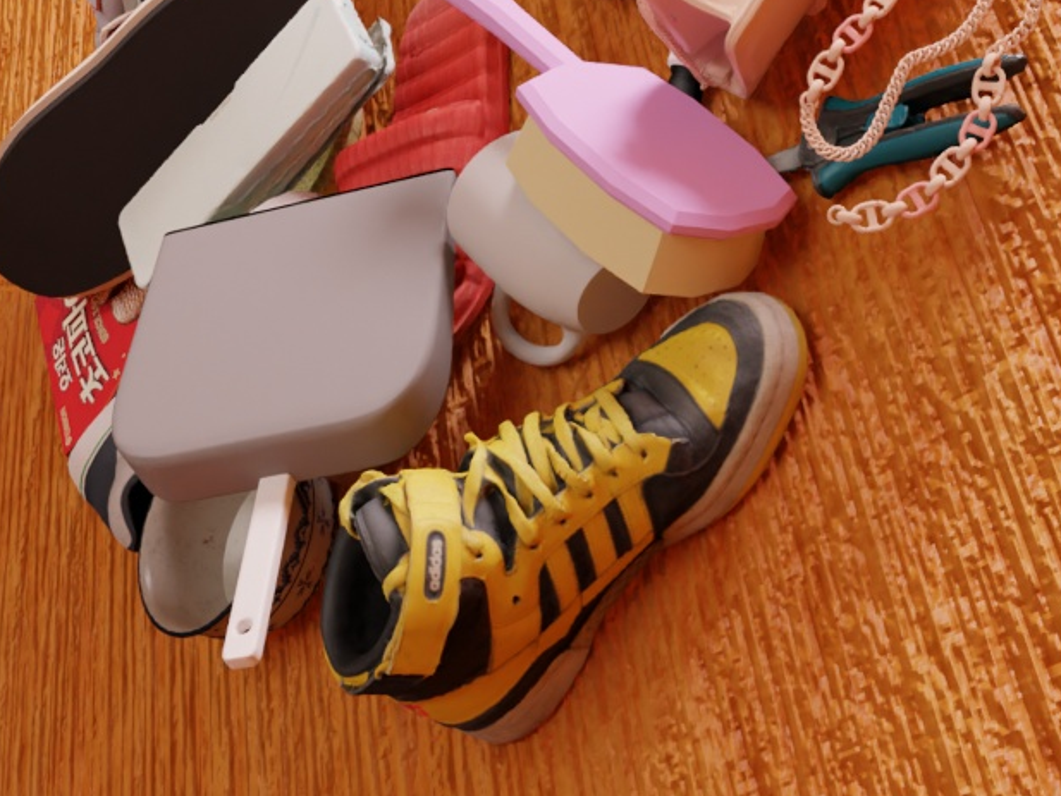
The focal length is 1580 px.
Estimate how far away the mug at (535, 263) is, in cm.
74.3
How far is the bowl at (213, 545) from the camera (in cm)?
82.7
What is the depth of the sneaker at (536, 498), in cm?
64.9
